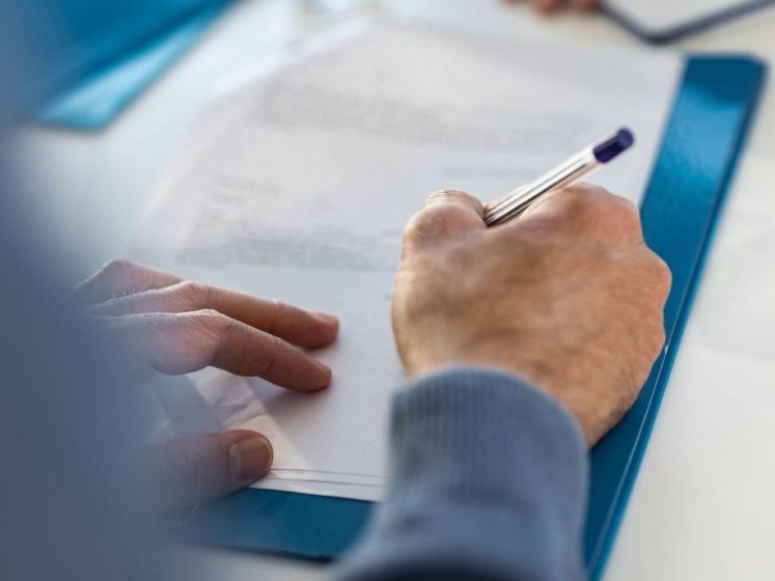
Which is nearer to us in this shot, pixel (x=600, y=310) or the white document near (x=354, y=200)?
From the camera's viewpoint, the closer of pixel (x=600, y=310) and the white document near (x=354, y=200) is pixel (x=600, y=310).

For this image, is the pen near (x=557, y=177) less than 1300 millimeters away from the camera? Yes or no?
Yes.

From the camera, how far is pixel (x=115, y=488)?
Looking through the camera, pixel (x=115, y=488) is about 44.3 centimeters away.

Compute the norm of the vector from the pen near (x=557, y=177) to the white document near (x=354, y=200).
The distance separating the pen near (x=557, y=177) and the white document near (x=354, y=200) is roughly 15.4 centimeters.

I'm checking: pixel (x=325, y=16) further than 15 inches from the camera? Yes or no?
Yes.

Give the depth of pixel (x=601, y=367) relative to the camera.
The distance between the lens and pixel (x=601, y=367) is 55.4 centimeters.

